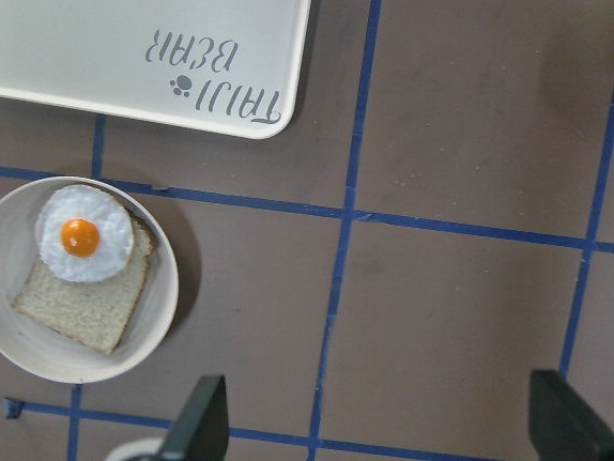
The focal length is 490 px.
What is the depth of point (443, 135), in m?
0.469
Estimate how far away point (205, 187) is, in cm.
47.6
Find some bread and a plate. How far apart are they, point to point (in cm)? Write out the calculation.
Bread: at (87, 311), depth ~ 47.2 cm
Plate: at (34, 348), depth ~ 48.3 cm
Gap in the image plane ~ 6.9 cm
Depth gap = 48.3 - 47.2 = 1.1 cm
Straight-line distance = sqrt(gap in the image plane**2 + depth gap**2) = sqrt(6.9**2 + 1.1**2) = 7.0 cm
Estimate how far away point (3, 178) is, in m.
0.477
